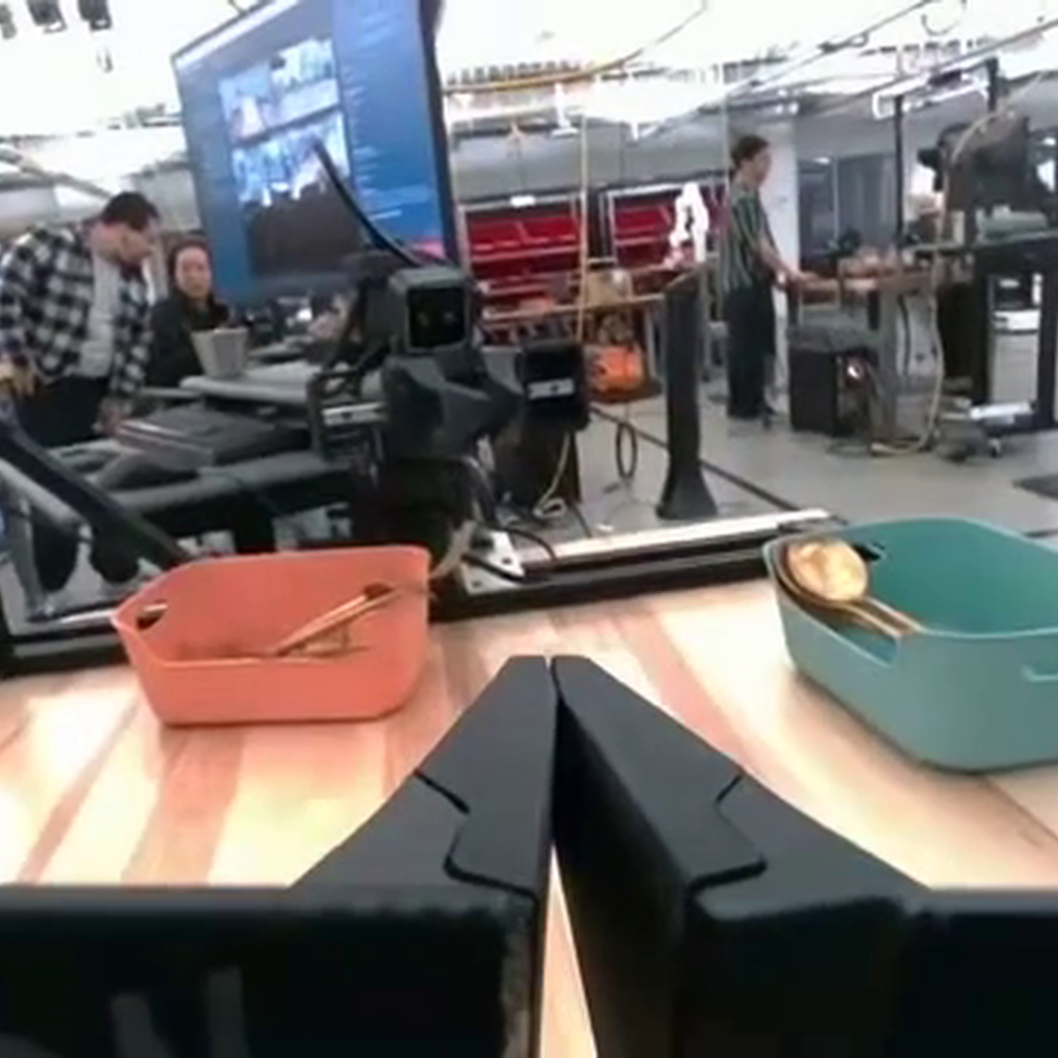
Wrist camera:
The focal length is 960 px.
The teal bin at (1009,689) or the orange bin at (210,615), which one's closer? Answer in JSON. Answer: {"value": "teal bin"}
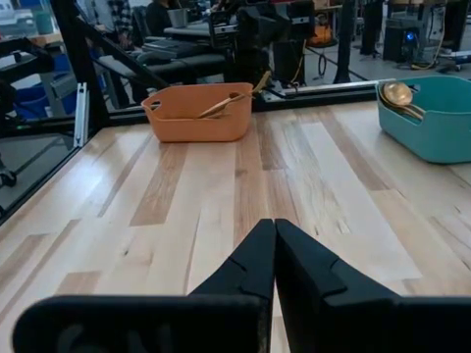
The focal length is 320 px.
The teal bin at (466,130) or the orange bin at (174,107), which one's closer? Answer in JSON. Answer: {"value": "teal bin"}
